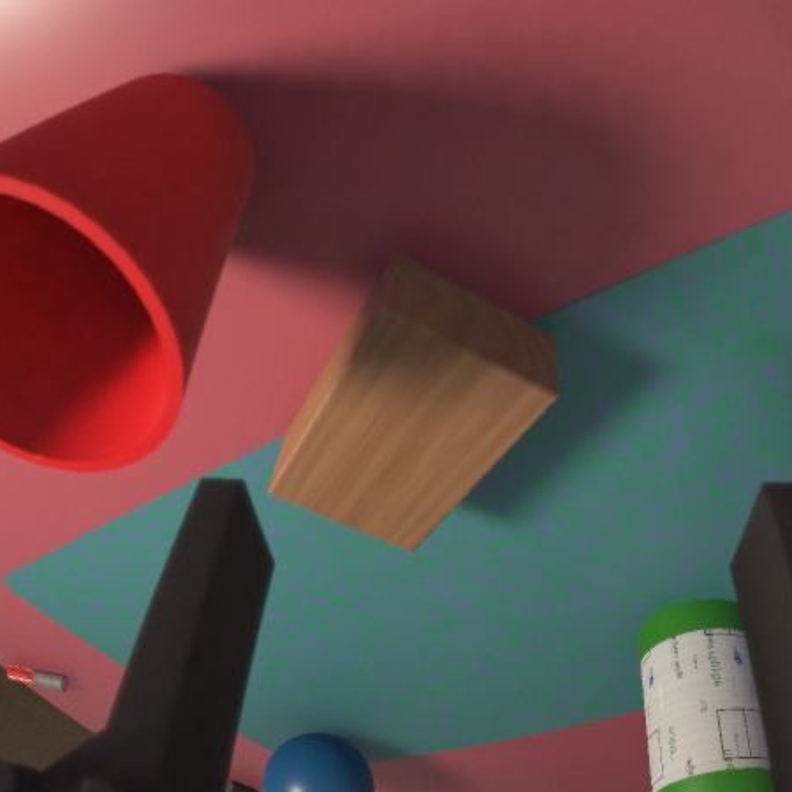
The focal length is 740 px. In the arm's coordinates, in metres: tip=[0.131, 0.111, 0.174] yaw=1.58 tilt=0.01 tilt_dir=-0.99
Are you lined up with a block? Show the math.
Block: at (414, 407)
Going straight down, the gripper lands at: (507, 235)
Gap right in the picture ≈ -0.023 m
Gap up in the picture ≈ -0.036 m
Picture right, in the arm's axes = (cos(yaw), sin(yaw)) = (cos(1.58), sin(1.58)) = (-0.009, 1.000)
Picture up, in the arm's axes = (-sin(yaw), cos(yaw)) = (-1.000, -0.009)
Move = gap right × picture right + gap up × picture up = -0.023 × (-0.009, 1.000) + (-0.036) × (-1.000, -0.009) = (0.036, -0.023) m
New position = tip + move = (0.131, 0.111) + (0.036, -0.023) = (0.167, 0.088) m
Distance to move = √(0.036² + (-0.023)²) = 0.043 m
Lined up (within 0.02 m)? 0.043 ≥ 0.02, so no
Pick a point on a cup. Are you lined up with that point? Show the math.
Cup: at (55, 300)
Going straight down, the gripper lands at: (507, 235)
Gap right in the picture ≈ -0.106 m
Gap up in the picture ≈ 0.009 m, after correcting for the viewing angle (in raw pixels, the point is below the landing spot)
Picture right, in the arm's axes = (cos(yaw), sin(yaw)) = (cos(1.58), sin(1.58)) = (-0.009, 1.000)
Picture up, in the arm's axes = (-sin(yaw), cos(yaw)) = (-1.000, -0.009)
Move = gap right × picture right + gap up × picture up = -0.106 × (-0.009, 1.000) + 0.009 × (-1.000, -0.009) = (-0.008, -0.106) m
New position = tip + move = (0.131, 0.111) + (-0.008, -0.106) = (0.123, 0.005) m
Distance to move = √((-0.008)² + (-0.106)²) = 0.106 m
Lined up (within 0.02 m)? 0.106 ≥ 0.02, so no
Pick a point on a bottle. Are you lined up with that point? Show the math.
Bottle: at (704, 729)
Going straight down, the gripper lands at: (507, 235)
Gap right in the picture ≈ 0.077 m
Gap up in the picture ≈ -0.168 m
Picture right, in the arm's axes = (cos(yaw), sin(yaw)) = (cos(1.58), sin(1.58)) = (-0.009, 1.000)
Picture up, in the arm's axes = (-sin(yaw), cos(yaw)) = (-1.000, -0.009)
Move = gap right × picture right + gap up × picture up = 0.077 × (-0.009, 1.000) + (-0.168) × (-1.000, -0.009) = (0.167, 0.079) m
New position = tip + move = (0.131, 0.111) + (0.167, 0.079) = (0.298, 0.190) m
Distance to move = √(0.167² + 0.079²) = 0.185 m
Lined up (within 0.02 m)? 0.185 ≥ 0.02, so no
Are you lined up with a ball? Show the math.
Ball: at (317, 787)
Going straight down, the gripper lands at: (507, 235)
Gap right in the picture ≈ -0.099 m
Gap up in the picture ≈ -0.300 m
Picture right, in the arm's axes = (cos(yaw), sin(yaw)) = (cos(1.58), sin(1.58)) = (-0.009, 1.000)
Picture up, in the arm's axes = (-sin(yaw), cos(yaw)) = (-1.000, -0.009)
Move = gap right × picture right + gap up × picture up = -0.099 × (-0.009, 1.000) + (-0.300) × (-1.000, -0.009) = (0.301, -0.096) m
New position = tip + move = (0.131, 0.111) + (0.301, -0.096) = (0.432, 0.015) m
Distance to move = √(0.301² + (-0.096)²) = 0.316 m
Lined up (within 0.02 m)? 0.316 ≥ 0.02, so no
